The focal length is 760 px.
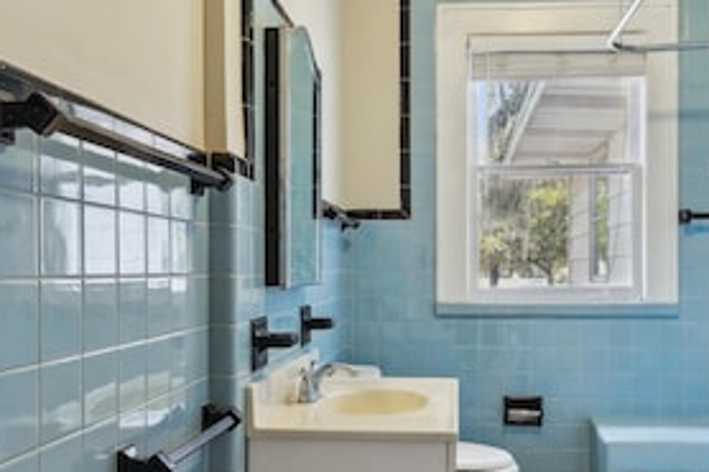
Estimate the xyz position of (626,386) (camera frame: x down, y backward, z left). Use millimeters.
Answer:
(636, -3069, -1148)

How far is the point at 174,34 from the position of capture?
150 centimetres

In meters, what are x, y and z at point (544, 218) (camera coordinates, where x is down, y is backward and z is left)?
(-0.07, -3.25, -0.84)

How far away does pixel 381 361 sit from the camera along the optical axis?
3218 millimetres

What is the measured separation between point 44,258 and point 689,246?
2753mm

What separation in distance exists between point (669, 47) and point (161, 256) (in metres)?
2.36

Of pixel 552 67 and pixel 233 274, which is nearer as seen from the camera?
pixel 233 274

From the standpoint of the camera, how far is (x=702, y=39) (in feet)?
10.0

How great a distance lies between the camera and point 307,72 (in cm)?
239

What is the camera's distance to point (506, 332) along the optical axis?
10.4ft

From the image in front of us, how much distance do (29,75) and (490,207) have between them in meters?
2.50

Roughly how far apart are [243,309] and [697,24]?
2.41 metres

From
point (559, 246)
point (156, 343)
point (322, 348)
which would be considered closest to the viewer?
point (156, 343)

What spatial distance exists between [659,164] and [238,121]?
81.1 inches

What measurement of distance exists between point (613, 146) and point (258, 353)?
2.05m

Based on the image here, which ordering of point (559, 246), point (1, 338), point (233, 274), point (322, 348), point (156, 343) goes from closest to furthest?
point (1, 338) → point (156, 343) → point (233, 274) → point (322, 348) → point (559, 246)

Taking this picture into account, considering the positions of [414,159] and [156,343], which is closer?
[156,343]

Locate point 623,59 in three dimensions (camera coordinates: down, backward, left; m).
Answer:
(-0.74, -3.16, -1.15)

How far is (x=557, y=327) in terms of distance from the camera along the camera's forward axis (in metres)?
3.13

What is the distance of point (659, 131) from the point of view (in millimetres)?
3127

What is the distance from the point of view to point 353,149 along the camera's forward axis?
3286mm

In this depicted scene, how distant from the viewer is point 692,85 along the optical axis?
309cm

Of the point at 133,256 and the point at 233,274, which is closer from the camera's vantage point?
the point at 133,256
